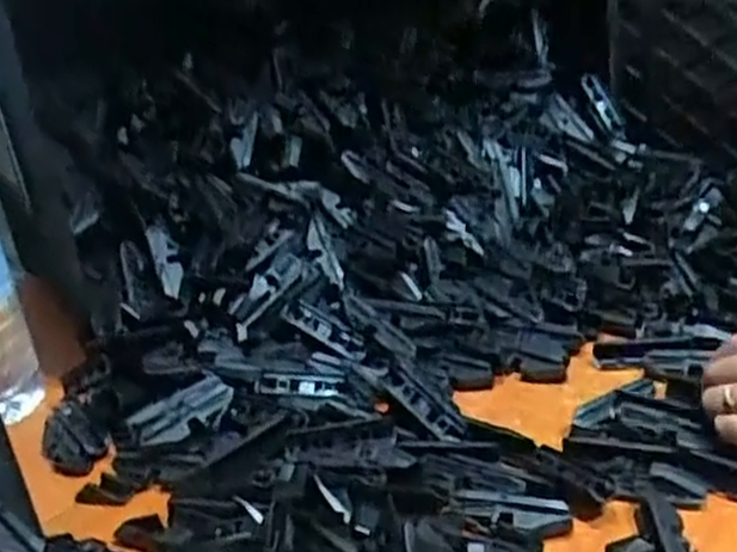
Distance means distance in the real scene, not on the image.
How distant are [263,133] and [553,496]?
45.1 cm

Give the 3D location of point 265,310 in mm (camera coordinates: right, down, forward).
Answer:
(-83, 28, 732)

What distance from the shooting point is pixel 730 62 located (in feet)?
3.11

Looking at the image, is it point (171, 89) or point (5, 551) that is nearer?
point (5, 551)

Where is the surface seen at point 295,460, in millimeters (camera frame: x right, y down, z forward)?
(-48, 123, 598)

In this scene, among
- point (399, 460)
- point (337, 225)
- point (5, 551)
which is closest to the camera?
point (5, 551)

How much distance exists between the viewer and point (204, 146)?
2.681 feet

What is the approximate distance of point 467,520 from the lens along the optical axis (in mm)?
538

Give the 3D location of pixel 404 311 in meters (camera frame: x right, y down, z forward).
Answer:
(0.029, 0.029, 0.733)

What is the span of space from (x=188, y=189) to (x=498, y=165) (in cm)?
30.3

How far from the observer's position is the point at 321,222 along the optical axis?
0.81m

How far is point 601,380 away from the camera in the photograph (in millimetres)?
677

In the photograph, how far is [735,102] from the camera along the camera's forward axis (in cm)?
92.3

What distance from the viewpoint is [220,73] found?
83.4 cm

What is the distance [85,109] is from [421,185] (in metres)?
0.31

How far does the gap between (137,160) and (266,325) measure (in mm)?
202

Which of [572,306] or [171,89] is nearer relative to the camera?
[572,306]

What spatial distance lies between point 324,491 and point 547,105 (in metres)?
0.60

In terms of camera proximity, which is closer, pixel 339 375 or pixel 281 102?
pixel 339 375

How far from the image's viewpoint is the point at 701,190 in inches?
33.74

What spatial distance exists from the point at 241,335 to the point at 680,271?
36.7 centimetres

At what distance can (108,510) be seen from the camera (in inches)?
24.18

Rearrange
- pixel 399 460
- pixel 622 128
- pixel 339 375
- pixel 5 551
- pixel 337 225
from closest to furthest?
1. pixel 5 551
2. pixel 399 460
3. pixel 339 375
4. pixel 337 225
5. pixel 622 128
